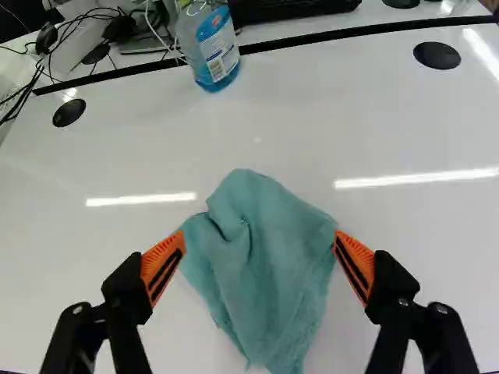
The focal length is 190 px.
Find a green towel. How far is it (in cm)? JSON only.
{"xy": [259, 260], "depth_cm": 23.4}
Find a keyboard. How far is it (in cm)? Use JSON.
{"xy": [246, 12], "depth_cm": 45.1}
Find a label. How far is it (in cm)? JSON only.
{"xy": [215, 35], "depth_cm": 32.1}
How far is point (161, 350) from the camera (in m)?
0.226
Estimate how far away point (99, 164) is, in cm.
35.5
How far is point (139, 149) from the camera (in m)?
0.361
